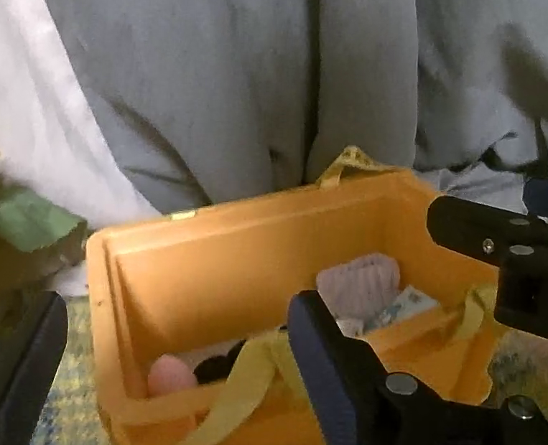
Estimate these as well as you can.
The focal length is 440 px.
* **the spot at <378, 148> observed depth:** 44 centimetres
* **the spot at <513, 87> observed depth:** 44 centimetres
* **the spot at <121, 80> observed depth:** 35 centimetres
